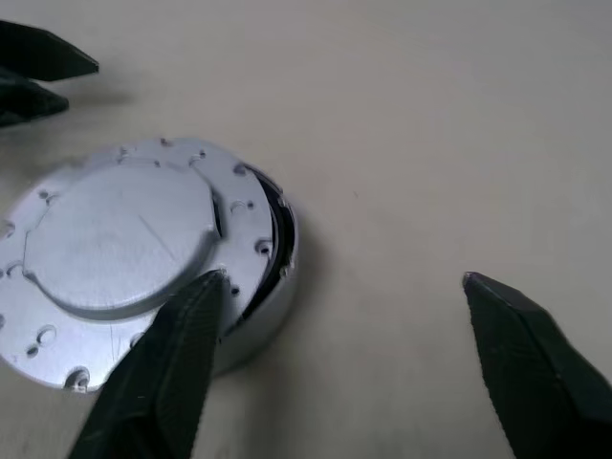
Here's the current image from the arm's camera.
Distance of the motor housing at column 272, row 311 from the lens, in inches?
4.7 inches

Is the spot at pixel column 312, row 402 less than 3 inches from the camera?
nope

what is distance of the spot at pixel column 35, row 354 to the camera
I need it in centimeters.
9.9 centimeters

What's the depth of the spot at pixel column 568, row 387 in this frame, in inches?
2.4 inches

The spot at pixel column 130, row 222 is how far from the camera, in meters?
0.112 meters

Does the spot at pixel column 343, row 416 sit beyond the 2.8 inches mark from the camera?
yep

